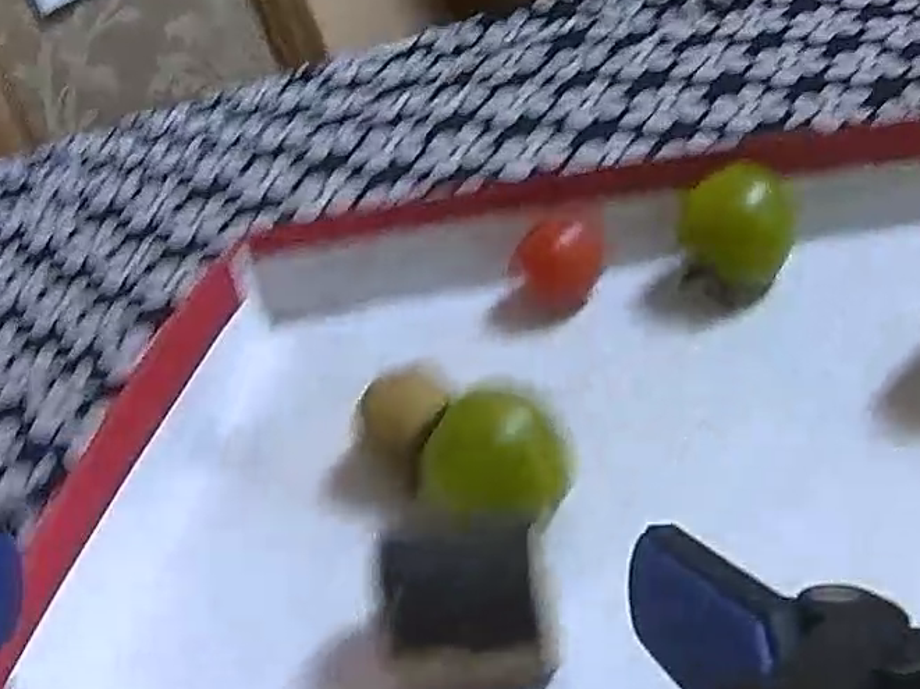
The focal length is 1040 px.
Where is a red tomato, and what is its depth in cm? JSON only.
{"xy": [564, 255], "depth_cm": 30.4}
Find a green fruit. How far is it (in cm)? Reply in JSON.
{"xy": [494, 455], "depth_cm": 23.1}
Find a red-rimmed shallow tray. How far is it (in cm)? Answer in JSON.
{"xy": [201, 563], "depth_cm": 26.9}
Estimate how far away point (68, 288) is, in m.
0.47
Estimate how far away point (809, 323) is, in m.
0.27
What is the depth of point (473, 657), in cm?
18.8
